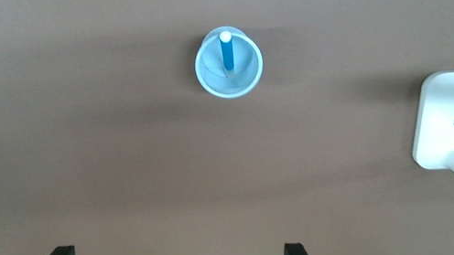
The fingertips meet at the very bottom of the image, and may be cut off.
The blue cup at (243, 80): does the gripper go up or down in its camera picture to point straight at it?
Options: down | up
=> up
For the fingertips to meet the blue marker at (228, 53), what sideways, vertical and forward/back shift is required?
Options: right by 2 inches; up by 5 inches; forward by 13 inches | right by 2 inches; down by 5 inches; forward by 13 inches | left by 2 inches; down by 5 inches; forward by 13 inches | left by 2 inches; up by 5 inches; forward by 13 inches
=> right by 2 inches; up by 5 inches; forward by 13 inches
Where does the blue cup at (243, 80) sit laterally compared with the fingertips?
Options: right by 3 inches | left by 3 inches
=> right by 3 inches
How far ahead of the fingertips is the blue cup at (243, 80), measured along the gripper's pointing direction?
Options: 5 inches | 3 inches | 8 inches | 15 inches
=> 15 inches
